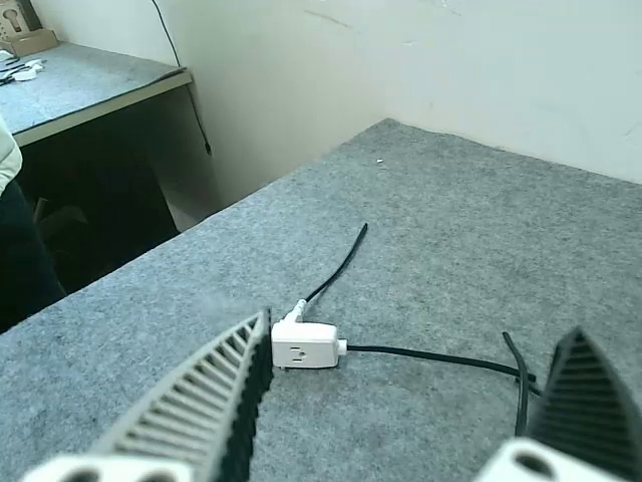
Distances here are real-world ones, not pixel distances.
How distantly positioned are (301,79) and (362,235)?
1.378ft

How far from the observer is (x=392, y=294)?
387 millimetres

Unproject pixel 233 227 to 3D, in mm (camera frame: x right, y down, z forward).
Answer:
(-96, -16, 508)

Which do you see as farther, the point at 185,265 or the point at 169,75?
the point at 169,75

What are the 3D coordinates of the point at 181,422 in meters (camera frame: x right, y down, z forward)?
(-0.026, 0.034, 0.085)

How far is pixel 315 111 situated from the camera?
787mm

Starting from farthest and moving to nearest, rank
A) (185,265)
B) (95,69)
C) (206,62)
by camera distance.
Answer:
(95,69) > (206,62) > (185,265)

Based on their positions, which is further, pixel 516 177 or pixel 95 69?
pixel 95 69

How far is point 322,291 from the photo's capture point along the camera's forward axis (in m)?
0.40

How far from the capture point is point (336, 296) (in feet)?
1.30

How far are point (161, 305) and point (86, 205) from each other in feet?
3.23

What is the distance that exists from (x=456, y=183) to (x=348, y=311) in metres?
0.22

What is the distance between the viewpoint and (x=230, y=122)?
1024mm

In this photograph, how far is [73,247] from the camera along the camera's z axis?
4.853ft

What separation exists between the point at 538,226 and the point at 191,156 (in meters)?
1.06

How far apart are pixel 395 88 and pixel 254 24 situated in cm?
31.4

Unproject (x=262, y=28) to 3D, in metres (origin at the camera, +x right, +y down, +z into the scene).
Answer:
(-0.096, -0.364, 0.778)

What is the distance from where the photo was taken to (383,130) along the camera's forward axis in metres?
0.64

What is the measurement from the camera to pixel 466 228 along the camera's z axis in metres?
0.44

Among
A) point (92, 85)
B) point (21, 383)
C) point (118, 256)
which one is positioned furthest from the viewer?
point (118, 256)

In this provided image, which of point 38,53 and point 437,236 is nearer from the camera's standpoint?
point 437,236

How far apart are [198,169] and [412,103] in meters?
0.82

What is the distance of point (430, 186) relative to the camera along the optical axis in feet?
1.67
